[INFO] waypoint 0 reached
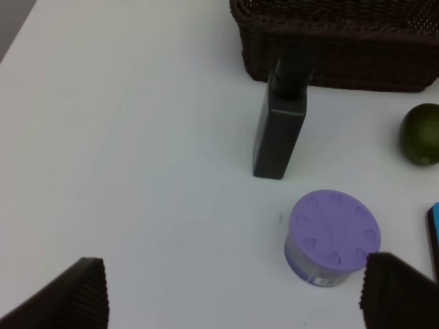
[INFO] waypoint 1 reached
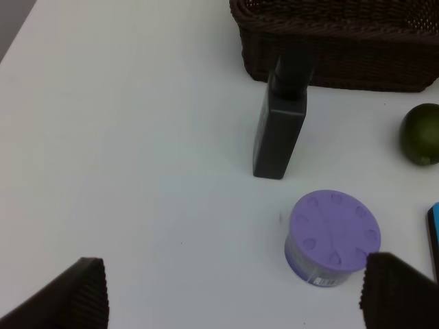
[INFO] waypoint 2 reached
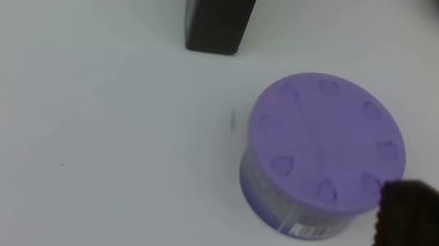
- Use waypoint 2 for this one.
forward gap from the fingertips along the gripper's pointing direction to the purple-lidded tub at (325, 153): 19 centimeters
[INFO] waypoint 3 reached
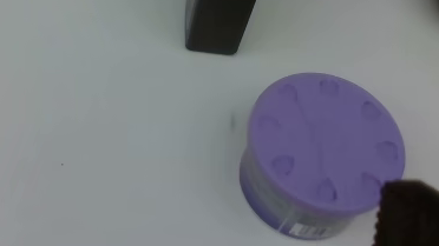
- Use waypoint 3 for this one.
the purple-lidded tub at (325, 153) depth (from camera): 35 centimeters
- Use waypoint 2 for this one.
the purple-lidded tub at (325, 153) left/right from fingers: right 9 centimeters
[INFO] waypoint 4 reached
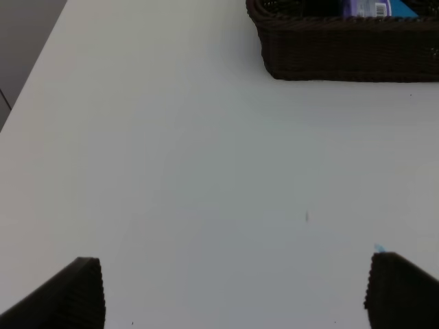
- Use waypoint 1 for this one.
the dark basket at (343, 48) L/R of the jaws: right
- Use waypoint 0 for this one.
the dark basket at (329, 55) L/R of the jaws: right
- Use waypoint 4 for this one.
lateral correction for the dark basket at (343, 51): right
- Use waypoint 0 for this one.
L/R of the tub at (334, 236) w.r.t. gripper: right
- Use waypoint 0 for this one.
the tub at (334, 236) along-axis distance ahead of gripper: 19 centimeters
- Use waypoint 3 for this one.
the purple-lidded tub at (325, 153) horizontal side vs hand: right
